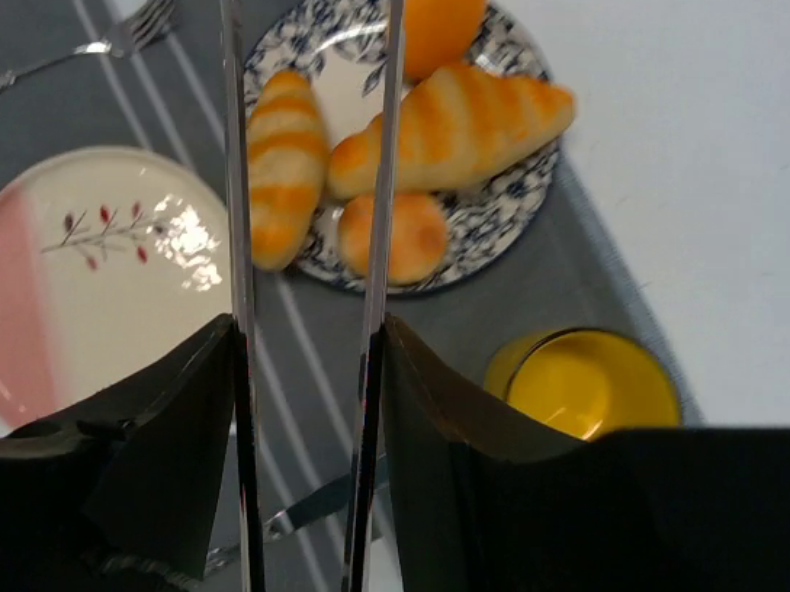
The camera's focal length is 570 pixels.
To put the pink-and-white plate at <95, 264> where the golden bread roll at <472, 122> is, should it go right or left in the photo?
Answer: right
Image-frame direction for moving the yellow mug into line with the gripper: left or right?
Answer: left
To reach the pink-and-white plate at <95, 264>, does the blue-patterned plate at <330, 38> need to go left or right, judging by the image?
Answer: left
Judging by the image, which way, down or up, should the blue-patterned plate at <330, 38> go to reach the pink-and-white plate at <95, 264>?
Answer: down
